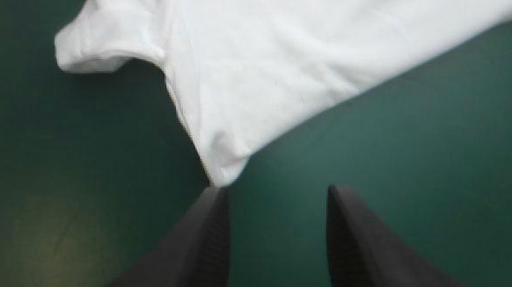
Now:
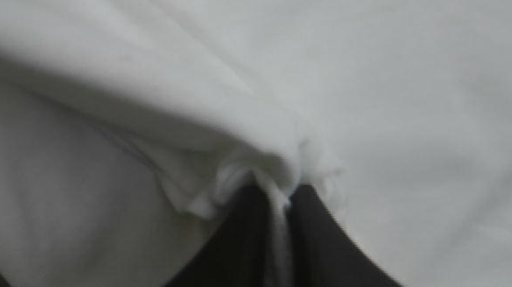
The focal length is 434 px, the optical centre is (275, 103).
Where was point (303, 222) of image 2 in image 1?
on the gripper
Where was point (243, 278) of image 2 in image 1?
on the gripper
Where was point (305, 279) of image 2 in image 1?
on the gripper
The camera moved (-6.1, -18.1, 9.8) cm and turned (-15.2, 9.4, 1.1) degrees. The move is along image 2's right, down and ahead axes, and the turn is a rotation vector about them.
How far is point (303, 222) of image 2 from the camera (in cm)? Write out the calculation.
In image 1: it moves with the camera, so can't triangulate
Depth ≈ 9.4 cm
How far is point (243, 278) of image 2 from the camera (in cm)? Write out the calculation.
In image 1: it moves with the camera, so can't triangulate
Depth ≈ 7.4 cm
